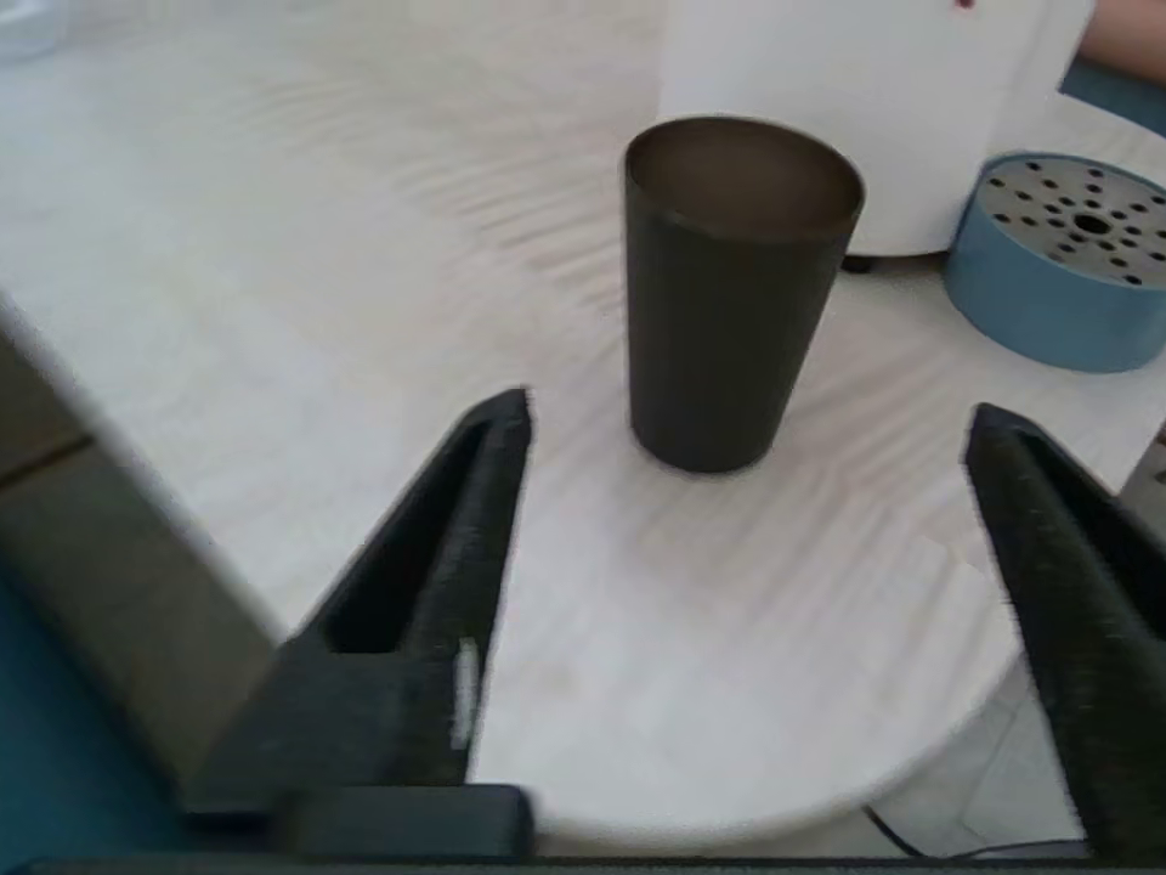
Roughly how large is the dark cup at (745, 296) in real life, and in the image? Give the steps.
Actual size ≈ 13.1 cm
Endpoints: (741, 118), (750, 463)
Size in pixels = √((750 − 741)² + (463 − 118)²) = 345 px
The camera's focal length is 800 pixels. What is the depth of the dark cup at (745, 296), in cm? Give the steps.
Depth = focal length × actual size / size in pixels = 800 × 13.1 / 345 = 30.4 cm
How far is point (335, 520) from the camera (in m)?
0.31
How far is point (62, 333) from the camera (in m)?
0.37
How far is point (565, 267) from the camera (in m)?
0.44
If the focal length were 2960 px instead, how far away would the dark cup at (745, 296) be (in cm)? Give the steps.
Depth = focal length × actual size / size in pixels = 2960 × 13.1 / 345 = 112.4 cm
